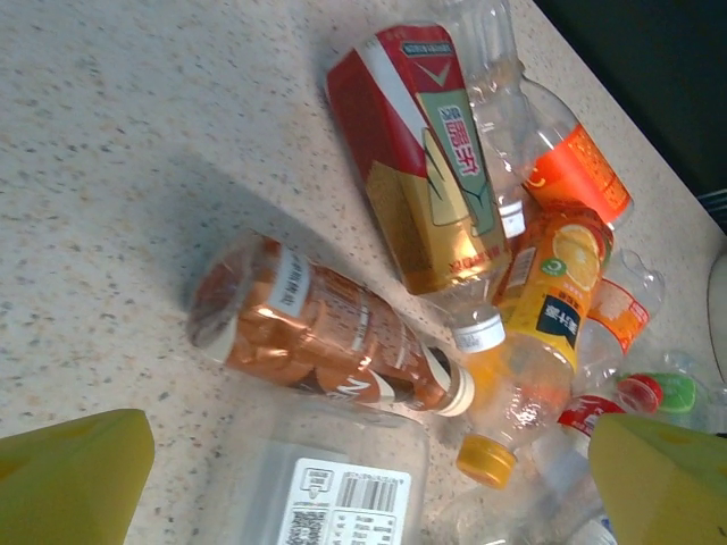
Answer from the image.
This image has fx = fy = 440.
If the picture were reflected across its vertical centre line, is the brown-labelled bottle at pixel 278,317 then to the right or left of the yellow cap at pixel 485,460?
Right.

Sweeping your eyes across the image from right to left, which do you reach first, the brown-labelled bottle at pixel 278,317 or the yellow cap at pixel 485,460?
The yellow cap.

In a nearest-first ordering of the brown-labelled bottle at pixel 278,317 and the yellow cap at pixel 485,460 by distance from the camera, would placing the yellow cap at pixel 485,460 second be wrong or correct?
Correct.

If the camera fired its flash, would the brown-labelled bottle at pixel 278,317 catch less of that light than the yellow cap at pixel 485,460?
No.

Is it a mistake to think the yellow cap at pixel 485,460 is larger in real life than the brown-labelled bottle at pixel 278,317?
Yes.

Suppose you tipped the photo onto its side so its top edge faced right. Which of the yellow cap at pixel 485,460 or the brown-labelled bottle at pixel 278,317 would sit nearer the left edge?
The yellow cap.

